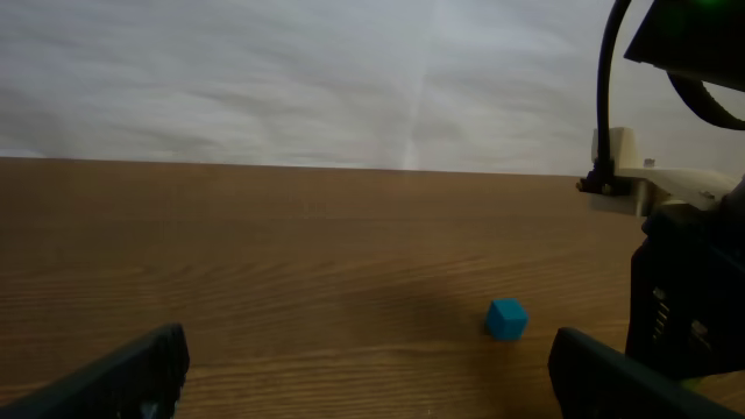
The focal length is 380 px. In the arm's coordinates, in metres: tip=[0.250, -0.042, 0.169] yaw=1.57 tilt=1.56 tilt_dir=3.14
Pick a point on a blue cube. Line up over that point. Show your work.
Blue cube: at (508, 314)
Going straight down, the gripper lands: below the image
Offset right in the image ≈ 0.146 m
Offset up in the image ≈ 0.208 m
Image right, in the arm's axes = (cos(yaw), sin(yaw)) = (cos(1.57), sin(1.57)) = (0.001, 1.000)
Image up, in the arm's axes = (-sin(yaw), cos(yaw)) = (-1.000, 0.001)
Move = offset right × image right + offset up × image up = 0.146 × (0.001, 1.000) + 0.208 × (-1.000, 0.001) = (-0.208, 0.146) m
New position = tip + move = (0.250, -0.042) + (-0.208, 0.146) = (0.042, 0.104) m
Length of the move = √((-0.208)² + 0.146²) = 0.254 m
Lined up already (within 0.02 m)? 0.254 ≥ 0.02, so no
